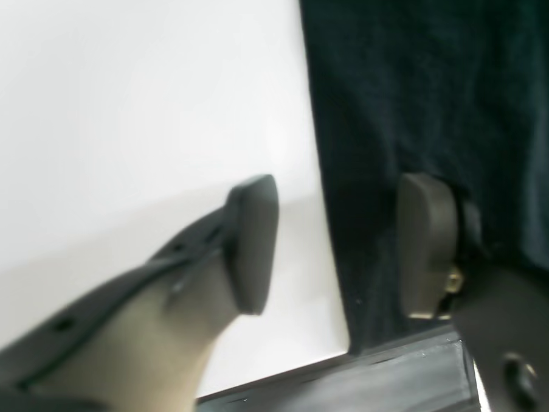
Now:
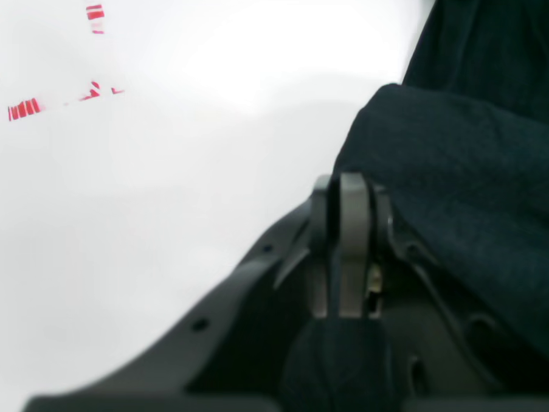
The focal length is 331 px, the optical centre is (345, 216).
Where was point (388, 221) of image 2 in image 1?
moved
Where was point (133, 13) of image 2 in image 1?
out of view
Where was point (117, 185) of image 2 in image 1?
out of view
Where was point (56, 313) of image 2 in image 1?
out of view
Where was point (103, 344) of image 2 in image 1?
out of view
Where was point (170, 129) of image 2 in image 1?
out of view
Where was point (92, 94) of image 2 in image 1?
out of view
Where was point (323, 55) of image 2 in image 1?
out of view
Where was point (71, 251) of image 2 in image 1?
out of view
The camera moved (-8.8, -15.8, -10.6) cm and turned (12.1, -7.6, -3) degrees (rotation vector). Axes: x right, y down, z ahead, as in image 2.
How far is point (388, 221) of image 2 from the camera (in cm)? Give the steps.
In image 1: it moved, so can't triangulate
Depth: about 9.2 cm
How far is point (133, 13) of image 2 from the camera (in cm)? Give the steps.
In image 1: out of view, so can't triangulate
Depth: about 17.3 cm
